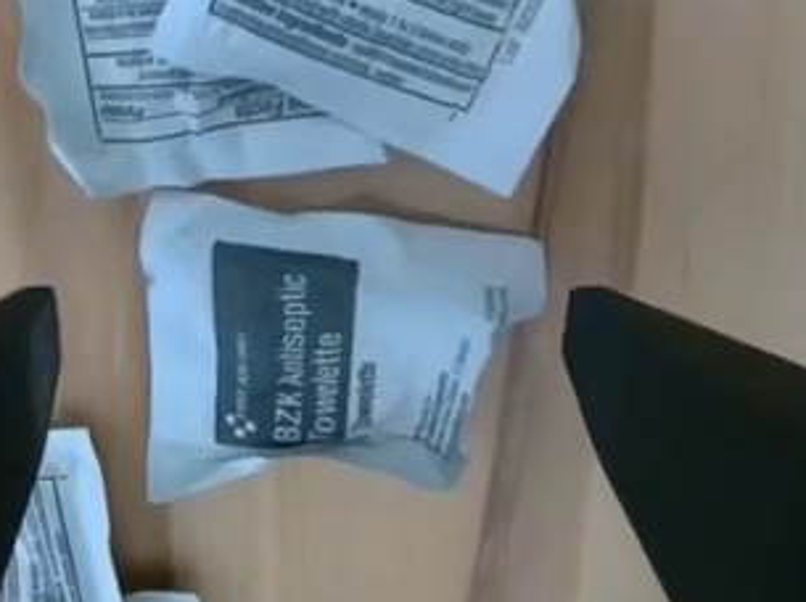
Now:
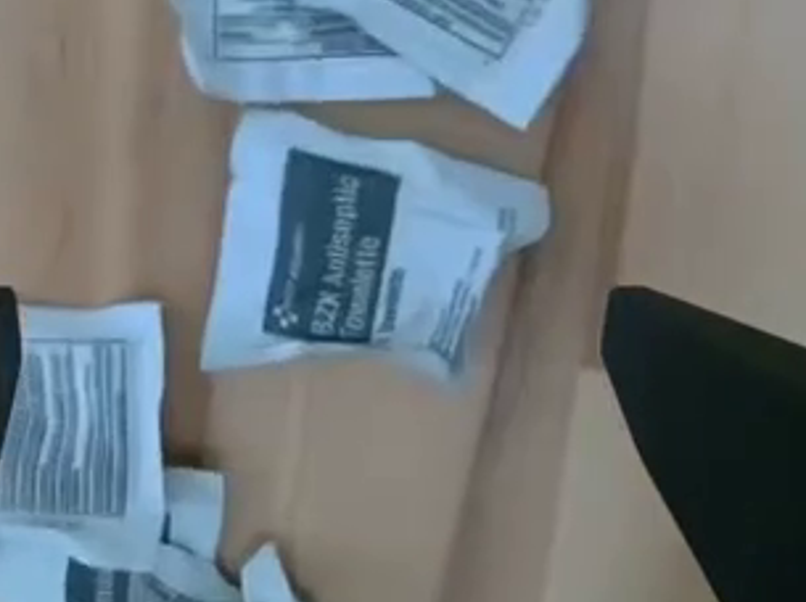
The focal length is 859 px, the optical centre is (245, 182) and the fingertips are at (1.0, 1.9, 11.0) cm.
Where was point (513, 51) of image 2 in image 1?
[485, 96]
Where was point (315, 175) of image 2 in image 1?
[251, 272]
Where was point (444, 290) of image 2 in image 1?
[427, 382]
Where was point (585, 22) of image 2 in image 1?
[577, 53]
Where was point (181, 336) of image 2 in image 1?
[119, 460]
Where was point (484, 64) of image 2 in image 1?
[449, 119]
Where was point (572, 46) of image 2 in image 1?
[562, 90]
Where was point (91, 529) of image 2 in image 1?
out of view
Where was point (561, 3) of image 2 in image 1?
[545, 34]
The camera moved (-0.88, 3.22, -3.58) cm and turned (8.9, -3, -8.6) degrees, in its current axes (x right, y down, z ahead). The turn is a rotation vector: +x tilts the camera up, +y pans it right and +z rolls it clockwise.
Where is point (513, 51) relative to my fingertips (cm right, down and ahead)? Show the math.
In image 1: (485, 96)
Lens distortion: small
With the camera's turn undone = (485, 96) rotated by (-8.9, 3, 8.6) degrees = (534, 270)
Disparity in y = 270 − 51 = 219 px
Pixels from centre = 270 − 182 = 88 px
Depth = (focal length × move down − pixels from centre × move ahead) / disparity = (859 × 3.22 − 88 × (-3.58)) / 219 = (2765.98 − (-315.04)) / 219 = 3081.02 / 219 = 14.1 cm
Right of the camera = (x − centre x) × depth / focal length = (513 − 245) × 14.1 / 859 = 4.4 cm
Down from the camera = (y − centre y) × depth / focal length = (51 − 182) × 14.1 / 859 = -2.2 cm
Offset = (right, down, depth) − fingertips = (4.4, -2.2, 14.1) − (1.0, 1.9, 11.0) = (3.4, -4.1, 3.1) cm
Would closing now pinch that exact spot? no
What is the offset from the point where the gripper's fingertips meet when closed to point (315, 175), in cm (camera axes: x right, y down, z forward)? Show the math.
In image 1: (251, 272)
Lens distortion: small
With the camera's turn undone = (251, 272) rotated by (-8.9, 3, 8.6) degrees = (273, 413)
Disparity in y = 413 − 175 = 238 px
Pixels from centre = 413 − 182 = 231 px
Depth = (focal length × move down − pixels from centre × move ahead) / disparity = (859 × 3.22 − 231 × (-3.58)) / 238 = (2765.98 − (-826.98)) / 238 = 3592.96 / 238 = 15.1 cm
Right of the camera = (x − centre x) × depth / focal length = (315 − 245) × 15.1 / 859 = 1.2 cm
Down from the camera = (y − centre y) × depth / focal length = (175 − 182) × 15.1 / 859 = -0.1 cm
Offset = (right, down, depth) − fingertips = (1.2, -0.1, 15.1) − (1.0, 1.9, 11.0) = (0.2, -2.0, 4.1) cm
Would closing now pinch that exact spot? no
